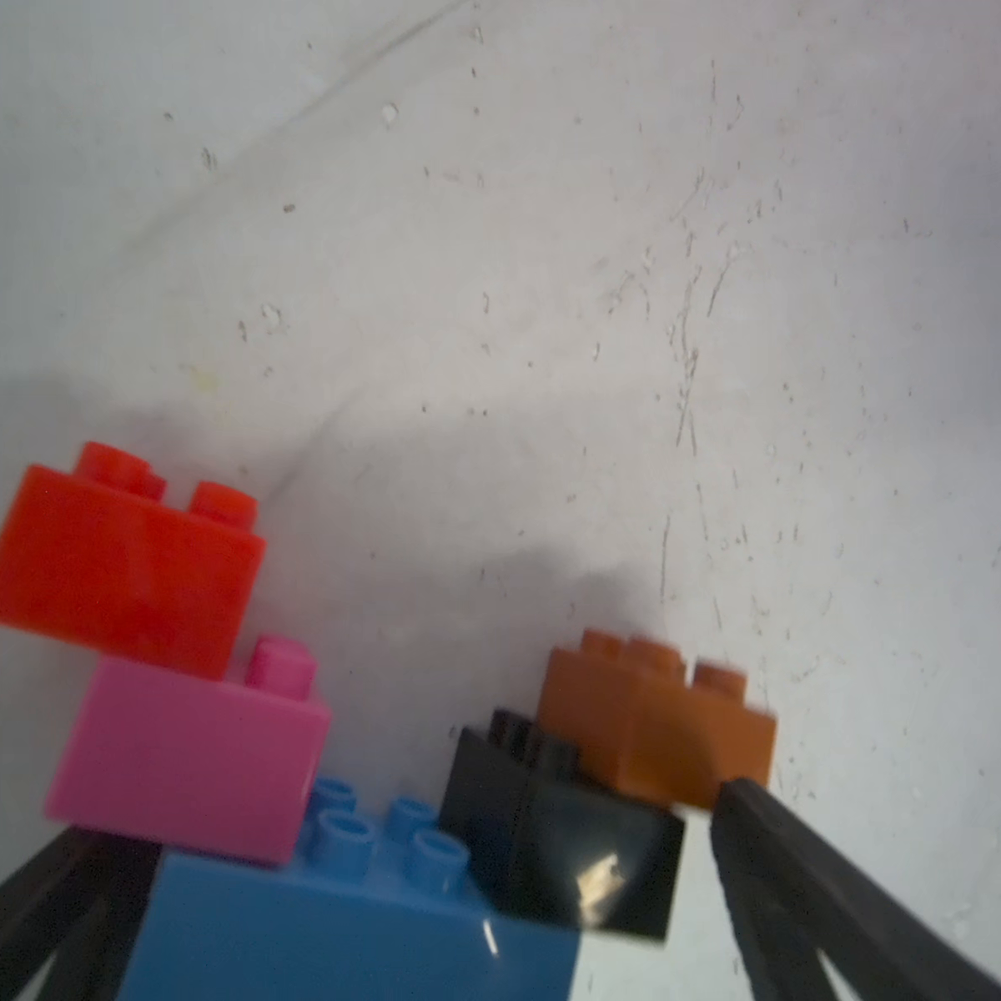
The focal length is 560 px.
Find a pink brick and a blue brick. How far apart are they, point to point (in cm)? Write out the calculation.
Pink brick: at (192, 756), depth: about 7.9 cm
Blue brick: at (369, 919), depth: about 8.0 cm
Difference across the image: about 3.3 cm
Depth difference = 8.0 - 7.9 = 0.1 cm
Distance = sqrt(difference across the image^2 + depth difference^2) = sqrt(3.3^2 + 0.1^2) = 3.3 cm
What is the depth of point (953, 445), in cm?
16.8
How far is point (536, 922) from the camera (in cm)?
8.8
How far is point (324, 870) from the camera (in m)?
0.083
